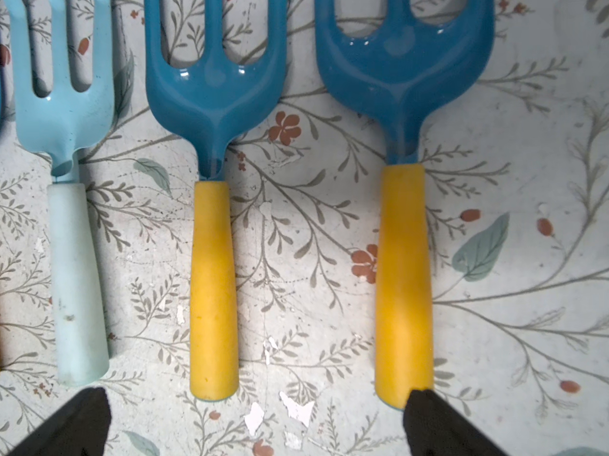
lateral offset of the hand fork at pixel x=395, y=75 from the gripper fingers? For the fingers to line up with the hand fork at pixel x=395, y=75, the hand should shift 0.058 metres right.
Would the gripper still be short of the hand fork at pixel x=395, y=75 after advancing 0.05 metres in the direction it points? Yes or no? yes
